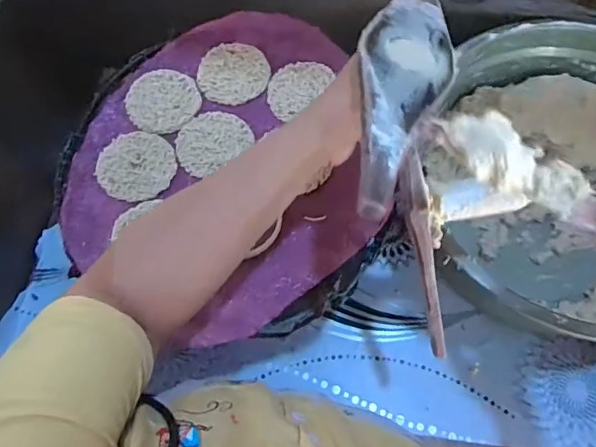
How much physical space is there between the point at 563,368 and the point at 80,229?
1.973 ft

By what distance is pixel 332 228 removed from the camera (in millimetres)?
503

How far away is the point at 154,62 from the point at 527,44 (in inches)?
18.78

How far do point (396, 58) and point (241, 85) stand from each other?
273 millimetres

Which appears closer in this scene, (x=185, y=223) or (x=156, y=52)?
(x=185, y=223)

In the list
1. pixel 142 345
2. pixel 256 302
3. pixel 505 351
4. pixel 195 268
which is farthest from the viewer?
pixel 505 351

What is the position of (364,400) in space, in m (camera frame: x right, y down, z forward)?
(0.083, 0.222, 0.635)

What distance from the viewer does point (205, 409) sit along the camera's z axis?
340 mm

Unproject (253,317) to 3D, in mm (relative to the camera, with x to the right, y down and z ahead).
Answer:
(-41, 87, 470)

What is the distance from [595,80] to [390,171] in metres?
0.58

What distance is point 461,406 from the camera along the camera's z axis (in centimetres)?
62.6

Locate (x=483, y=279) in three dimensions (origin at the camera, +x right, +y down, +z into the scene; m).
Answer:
(0.189, 0.057, 0.512)

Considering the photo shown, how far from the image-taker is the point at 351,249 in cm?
49.1

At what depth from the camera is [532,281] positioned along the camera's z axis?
0.69m

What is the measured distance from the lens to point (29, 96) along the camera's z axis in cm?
68.3

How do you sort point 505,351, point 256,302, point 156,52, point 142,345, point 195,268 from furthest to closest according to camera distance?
point 505,351
point 156,52
point 256,302
point 195,268
point 142,345

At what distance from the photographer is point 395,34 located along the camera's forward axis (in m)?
0.35

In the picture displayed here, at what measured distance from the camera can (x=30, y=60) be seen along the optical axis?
2.162ft

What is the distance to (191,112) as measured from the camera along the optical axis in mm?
559

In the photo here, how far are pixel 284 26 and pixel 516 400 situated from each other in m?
0.54

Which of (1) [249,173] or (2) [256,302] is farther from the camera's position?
(2) [256,302]

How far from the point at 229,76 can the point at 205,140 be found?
0.09 m

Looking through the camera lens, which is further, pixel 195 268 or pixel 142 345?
pixel 195 268
